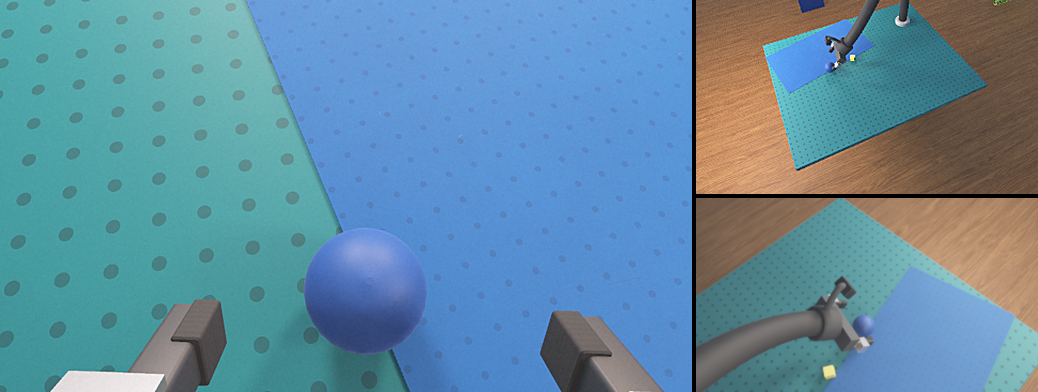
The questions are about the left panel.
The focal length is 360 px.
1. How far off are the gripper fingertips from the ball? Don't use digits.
twenty-five millimetres
